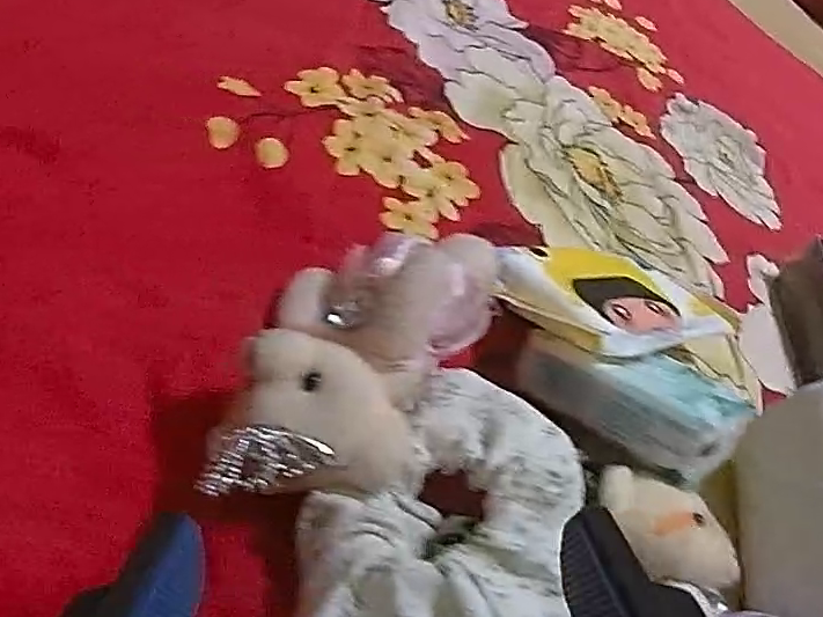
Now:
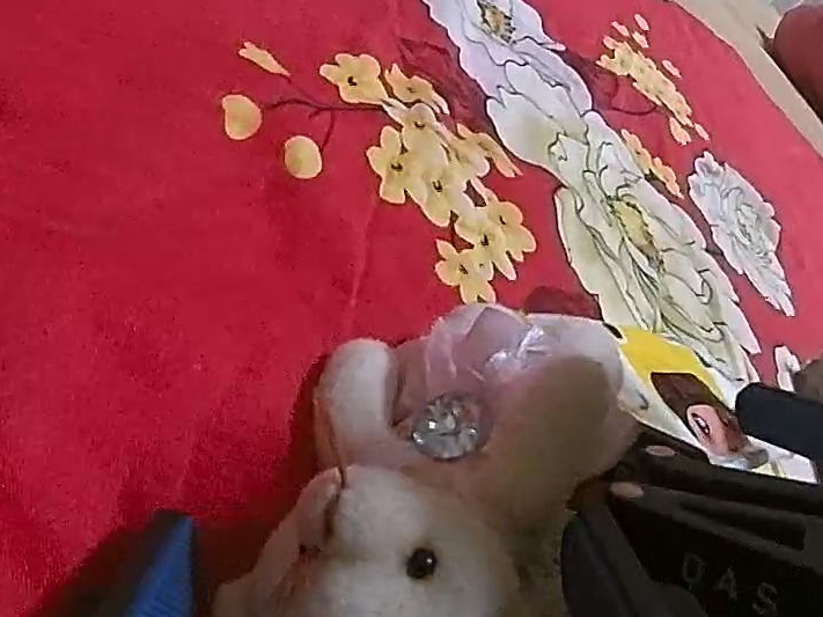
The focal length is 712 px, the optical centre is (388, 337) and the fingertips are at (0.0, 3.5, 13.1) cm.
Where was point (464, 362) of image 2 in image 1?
[364, 269]
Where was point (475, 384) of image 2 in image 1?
[368, 280]
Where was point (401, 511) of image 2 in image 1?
[296, 350]
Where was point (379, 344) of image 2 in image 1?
[322, 270]
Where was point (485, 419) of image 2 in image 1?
[375, 300]
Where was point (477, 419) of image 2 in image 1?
[369, 301]
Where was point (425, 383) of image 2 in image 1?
[339, 286]
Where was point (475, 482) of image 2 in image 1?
[366, 340]
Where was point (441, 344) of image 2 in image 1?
[354, 261]
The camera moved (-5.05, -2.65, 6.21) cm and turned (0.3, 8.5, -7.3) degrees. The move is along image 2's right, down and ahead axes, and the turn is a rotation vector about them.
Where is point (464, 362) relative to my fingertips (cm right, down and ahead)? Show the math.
In image 1: (364, 269)
Lens distortion: small
Without the rotation = (364, 269) rotated by (-0.3, -8.5, 7.3) degrees = (266, 262)
Shift in x = 266 − 464 = -198 px
Pixels from centre = 266 − 388 = -122 px
Depth = (focal length × move right − pixels from centre × move ahead) / shift = (712 × (-5.05) − (-122) × 6.21) / (-198) = (-3595.6 − (-757.62)) / (-198) = -2837.98 / (-198) = 14.3 cm
Right of the camera = (x − centre x) × depth / focal length = (464 − 388) × 14.3 / 712 = 1.5 cm
Down from the camera = (y − centre y) × depth / focal length = (362 − 337) × 14.3 / 712 = 0.5 cm
From the fingertips = (right, down, depth) − fingertips = (1.5, 0.5, 14.3) − (0.0, 3.5, 13.1) = (1.5, -3.0, 1.2) cm
Would closing now pinch that exact spot? no
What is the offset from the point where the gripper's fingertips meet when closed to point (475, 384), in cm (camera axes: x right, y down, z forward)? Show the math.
In image 1: (368, 280)
Lens distortion: small
Without the rotation = (368, 280) rotated by (-0.3, -8.5, 7.3) degrees = (269, 274)
Shift in x = 269 − 475 = -206 px
Pixels from centre = 269 − 388 = -119 px
Depth = (focal length × move right − pixels from centre × move ahead) / shift = (712 × (-5.05) − (-119) × 6.21) / (-206) = (-3595.6 − (-738.99)) / (-206) = -2856.61 / (-206) = 13.9 cm
Right of the camera = (x − centre x) × depth / focal length = (475 − 388) × 13.9 / 712 = 1.7 cm
Down from the camera = (y − centre y) × depth / focal length = (384 − 337) × 13.9 / 712 = 0.9 cm
From the fingertips = (right, down, depth) − fingertips = (1.7, 0.9, 13.9) − (0.0, 3.5, 13.1) = (1.7, -2.6, 0.8) cm
Would closing now pinch that exact spot? no
